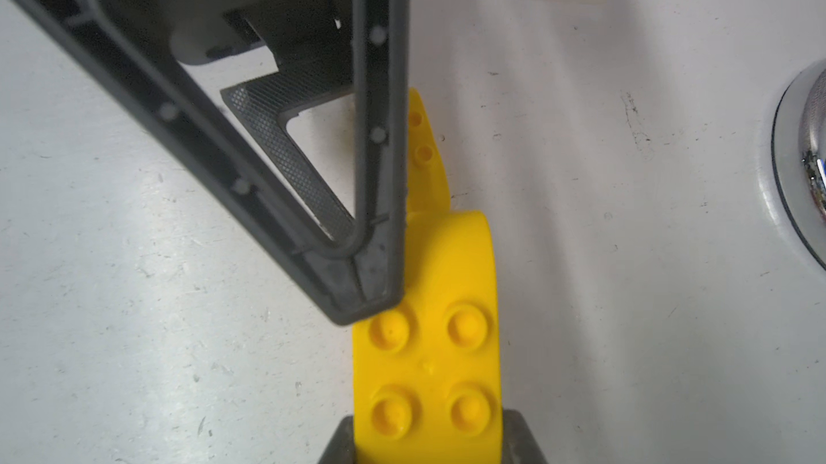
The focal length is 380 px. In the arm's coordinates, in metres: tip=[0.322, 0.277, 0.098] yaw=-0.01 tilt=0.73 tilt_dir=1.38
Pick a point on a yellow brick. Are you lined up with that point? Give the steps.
Yellow brick: pixel (426, 389)
Where the gripper would land if lowered vertically: (415, 430)
Gap right in the picture ≈ -0.001 m
Gap up in the picture ≈ 0.011 m
Picture right, in the arm's axes = (cos(yaw), sin(yaw)) = (cos(-0.01), sin(-0.01)) = (1.000, -0.010)
Picture up, in the arm's axes = (-sin(yaw), cos(yaw)) = (0.010, 1.000)
Move = gap right × picture right + gap up × picture up = -0.001 × (1.000, -0.010) + 0.011 × (0.010, 1.000) = (-0.001, 0.011) m
Goal = tip + move = (0.322, 0.277) + (-0.001, 0.011) = (0.321, 0.288) m
Length of the move = √((-0.001)² + 0.011²) = 0.011 m
Lined up (within 0.02 m)? 0.011 < 0.02, so yes
